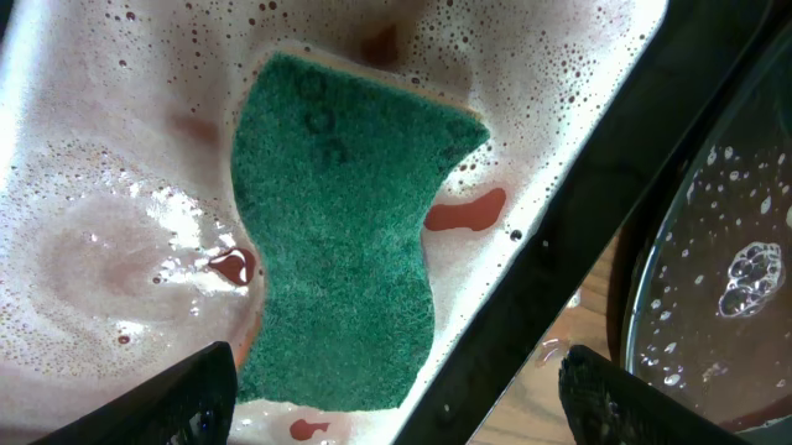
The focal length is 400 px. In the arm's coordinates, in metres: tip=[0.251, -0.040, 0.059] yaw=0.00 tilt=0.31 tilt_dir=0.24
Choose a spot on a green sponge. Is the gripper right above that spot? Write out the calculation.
Green sponge: at (334, 235)
Going straight down, the gripper lands at: (359, 284)
Gap right in the picture ≈ -0.007 m
Gap up in the picture ≈ 0.018 m
Picture right, in the arm's axes = (cos(yaw), sin(yaw)) = (cos(0.00), sin(0.00)) = (1.000, 0.000)
Picture up, in the arm's axes = (-sin(yaw), cos(yaw)) = (0.000, 1.000)
Move = gap right × picture right + gap up × picture up = -0.007 × (1.000, 0.000) + 0.018 × (0.000, 1.000) = (-0.007, 0.018) m
Target = tip + move = (0.251, -0.040) + (-0.007, 0.018) = (0.244, -0.022) m
Length of the move = √((-0.007)² + 0.018²) = 0.019 m
Lined up (within 0.02 m)? 0.019 < 0.02, so yes
